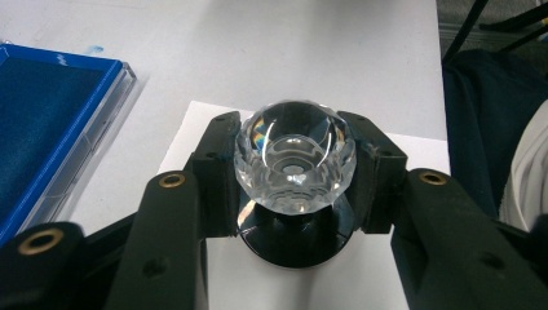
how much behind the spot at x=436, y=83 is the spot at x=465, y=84 8.4 cm behind.
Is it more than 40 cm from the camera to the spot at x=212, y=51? No.
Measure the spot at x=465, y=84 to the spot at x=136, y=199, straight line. 27.8 cm or so.
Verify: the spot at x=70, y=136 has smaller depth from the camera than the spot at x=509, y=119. Yes.
